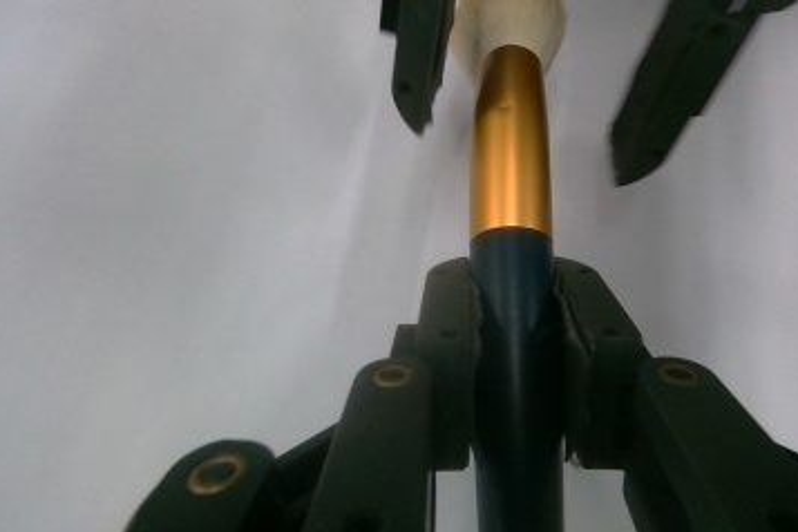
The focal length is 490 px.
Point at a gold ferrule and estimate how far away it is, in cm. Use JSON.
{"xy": [510, 184], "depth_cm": 8.6}
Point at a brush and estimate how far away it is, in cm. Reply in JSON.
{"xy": [506, 30], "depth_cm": 9.9}
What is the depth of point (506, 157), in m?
0.088
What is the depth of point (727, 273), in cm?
15.6
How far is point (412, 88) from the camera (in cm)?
10.8
